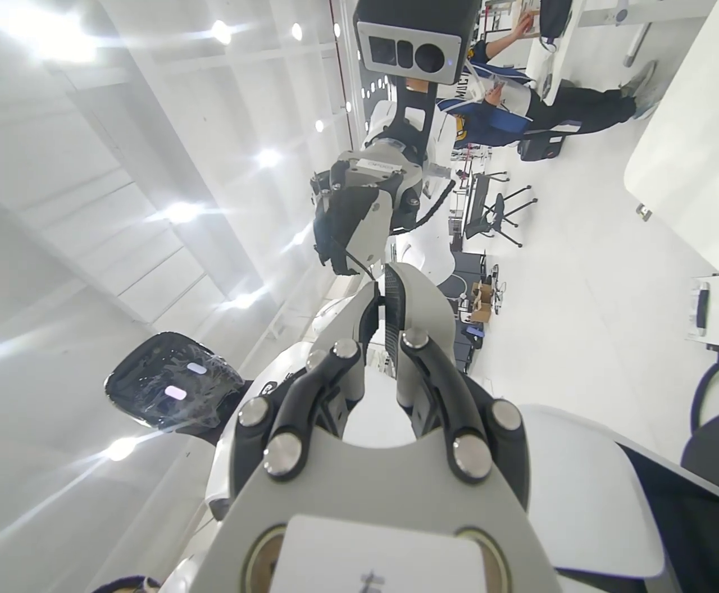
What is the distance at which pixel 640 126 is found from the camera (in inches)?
57.25

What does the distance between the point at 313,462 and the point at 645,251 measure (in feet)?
6.242

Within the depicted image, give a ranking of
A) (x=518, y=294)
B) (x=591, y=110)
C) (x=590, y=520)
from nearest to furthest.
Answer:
(x=590, y=520) → (x=591, y=110) → (x=518, y=294)

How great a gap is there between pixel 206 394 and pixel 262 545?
57.7 centimetres

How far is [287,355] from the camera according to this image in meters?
0.488

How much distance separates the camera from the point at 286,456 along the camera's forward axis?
2.22 inches

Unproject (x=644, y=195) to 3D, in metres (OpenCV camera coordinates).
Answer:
(0.477, -0.148, 0.454)

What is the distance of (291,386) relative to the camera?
0.075 meters

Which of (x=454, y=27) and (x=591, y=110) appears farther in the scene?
(x=591, y=110)

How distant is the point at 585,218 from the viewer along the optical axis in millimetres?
1925

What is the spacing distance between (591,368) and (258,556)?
7.215ft

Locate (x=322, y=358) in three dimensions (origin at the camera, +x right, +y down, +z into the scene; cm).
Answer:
(-2.0, 2.7, 8.3)

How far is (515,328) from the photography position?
3.131 meters

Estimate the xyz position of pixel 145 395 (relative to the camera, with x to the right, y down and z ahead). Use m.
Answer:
(-0.426, 0.215, 0.454)

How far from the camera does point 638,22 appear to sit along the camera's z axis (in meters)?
1.008

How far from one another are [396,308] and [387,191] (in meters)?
0.106

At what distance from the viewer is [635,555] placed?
0.917 ft

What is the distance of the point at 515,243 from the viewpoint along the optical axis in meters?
3.441

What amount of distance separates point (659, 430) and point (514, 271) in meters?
2.521

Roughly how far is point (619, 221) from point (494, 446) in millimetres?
2100

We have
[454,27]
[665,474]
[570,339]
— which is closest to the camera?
[454,27]

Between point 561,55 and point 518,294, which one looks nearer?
point 561,55

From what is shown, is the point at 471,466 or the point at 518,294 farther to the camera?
the point at 518,294
